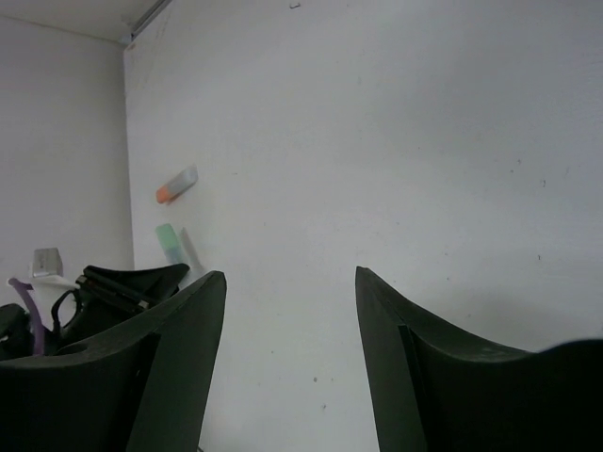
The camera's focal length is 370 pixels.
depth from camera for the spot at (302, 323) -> 38.1 cm.
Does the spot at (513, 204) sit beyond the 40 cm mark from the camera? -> No.
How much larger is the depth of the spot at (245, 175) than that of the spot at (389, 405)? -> 34.3 cm.
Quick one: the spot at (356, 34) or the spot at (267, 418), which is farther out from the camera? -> The spot at (267, 418).
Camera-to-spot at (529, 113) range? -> 21.7 cm.
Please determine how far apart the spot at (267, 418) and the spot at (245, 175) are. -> 28.9 cm.
